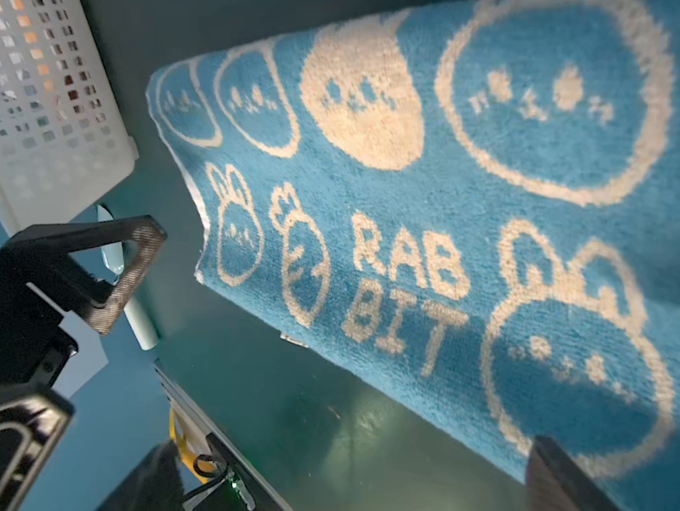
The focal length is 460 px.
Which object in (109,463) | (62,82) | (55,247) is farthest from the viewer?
(109,463)

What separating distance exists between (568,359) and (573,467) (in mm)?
44

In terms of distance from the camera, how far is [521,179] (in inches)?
4.23

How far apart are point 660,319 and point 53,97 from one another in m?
0.377

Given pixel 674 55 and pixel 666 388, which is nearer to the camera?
pixel 674 55

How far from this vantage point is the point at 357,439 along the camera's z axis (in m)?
0.291

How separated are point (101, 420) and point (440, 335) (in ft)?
2.618

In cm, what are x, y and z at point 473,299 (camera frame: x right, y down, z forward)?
(4.1, 1.2, 14.1)

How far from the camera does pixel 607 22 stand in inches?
3.12

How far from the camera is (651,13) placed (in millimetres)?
75

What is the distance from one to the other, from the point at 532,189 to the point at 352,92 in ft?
0.190

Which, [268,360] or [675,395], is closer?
[675,395]

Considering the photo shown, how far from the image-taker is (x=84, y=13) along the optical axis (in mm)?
341

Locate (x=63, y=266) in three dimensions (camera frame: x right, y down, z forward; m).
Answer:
(-0.141, 0.004, 0.236)

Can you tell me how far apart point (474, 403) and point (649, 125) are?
93mm

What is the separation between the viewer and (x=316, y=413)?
0.323 meters

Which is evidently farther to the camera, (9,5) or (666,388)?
(9,5)

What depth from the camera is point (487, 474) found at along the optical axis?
205mm

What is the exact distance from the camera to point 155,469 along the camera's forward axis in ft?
0.292

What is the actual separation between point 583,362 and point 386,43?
0.094 m

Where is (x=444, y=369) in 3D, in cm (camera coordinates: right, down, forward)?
(3.4, 3.4, 15.3)

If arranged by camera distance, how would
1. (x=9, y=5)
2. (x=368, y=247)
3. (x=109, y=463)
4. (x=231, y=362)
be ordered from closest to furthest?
(x=368, y=247), (x=9, y=5), (x=231, y=362), (x=109, y=463)

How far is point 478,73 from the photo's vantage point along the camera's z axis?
0.329ft
